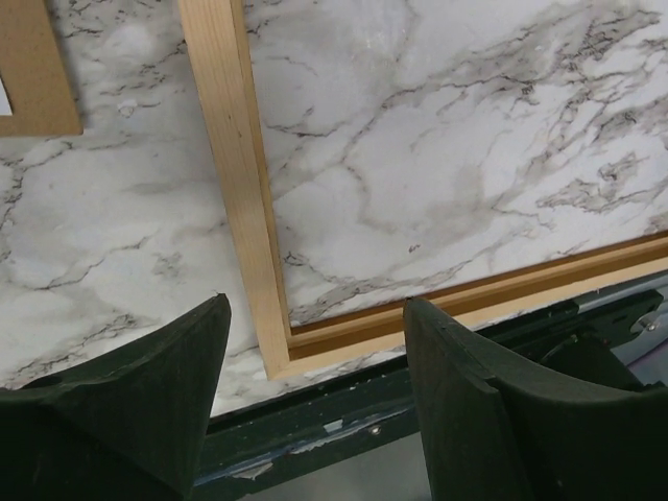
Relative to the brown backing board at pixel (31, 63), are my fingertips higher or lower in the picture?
lower

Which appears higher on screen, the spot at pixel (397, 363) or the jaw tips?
the jaw tips

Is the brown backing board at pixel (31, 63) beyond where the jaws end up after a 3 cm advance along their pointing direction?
yes

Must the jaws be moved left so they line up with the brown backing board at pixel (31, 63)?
yes

